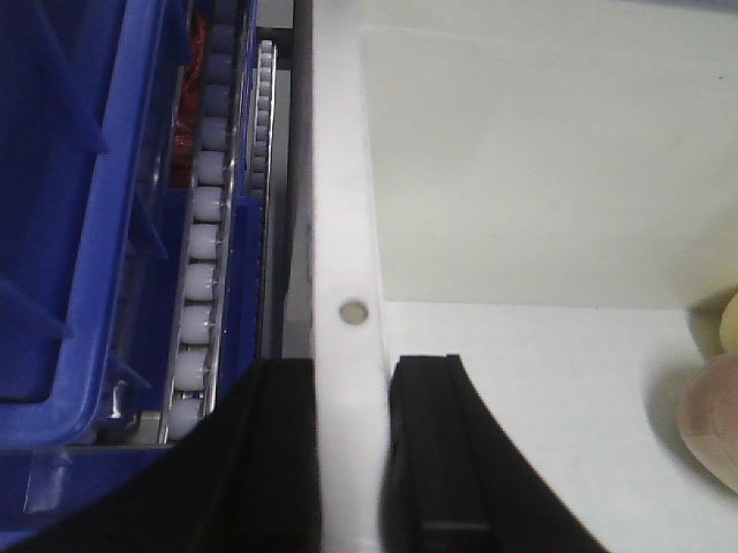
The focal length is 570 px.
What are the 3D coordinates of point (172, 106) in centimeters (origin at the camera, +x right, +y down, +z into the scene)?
(-15.0, -11.9, 46.8)

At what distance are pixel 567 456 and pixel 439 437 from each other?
0.286 metres

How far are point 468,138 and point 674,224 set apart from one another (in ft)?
0.474

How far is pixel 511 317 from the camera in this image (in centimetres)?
38.3

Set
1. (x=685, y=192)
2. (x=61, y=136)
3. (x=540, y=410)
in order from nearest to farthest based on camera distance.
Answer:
(x=61, y=136)
(x=685, y=192)
(x=540, y=410)

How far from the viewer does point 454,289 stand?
0.369 meters

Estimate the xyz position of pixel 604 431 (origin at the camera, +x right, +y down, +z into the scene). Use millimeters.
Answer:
(152, 109, 350)

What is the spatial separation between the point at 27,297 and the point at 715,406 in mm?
339

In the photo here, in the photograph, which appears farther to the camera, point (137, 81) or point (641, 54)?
point (137, 81)

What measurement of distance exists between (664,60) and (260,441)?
226 millimetres

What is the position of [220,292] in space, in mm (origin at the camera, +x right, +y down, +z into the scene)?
(-105, 31, 446)

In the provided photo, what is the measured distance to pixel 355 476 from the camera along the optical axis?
9.7 cm

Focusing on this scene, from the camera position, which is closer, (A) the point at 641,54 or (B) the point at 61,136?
(A) the point at 641,54

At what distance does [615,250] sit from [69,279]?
0.294 meters

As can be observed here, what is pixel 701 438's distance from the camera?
1.048ft

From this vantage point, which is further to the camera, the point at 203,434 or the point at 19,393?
the point at 19,393

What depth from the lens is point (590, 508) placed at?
0.320 metres

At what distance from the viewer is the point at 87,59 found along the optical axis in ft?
0.917

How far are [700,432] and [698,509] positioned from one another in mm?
50

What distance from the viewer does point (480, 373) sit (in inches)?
14.15

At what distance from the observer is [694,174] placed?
0.943ft

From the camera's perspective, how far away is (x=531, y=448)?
0.334 m

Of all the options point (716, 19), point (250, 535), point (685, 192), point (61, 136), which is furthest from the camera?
point (685, 192)
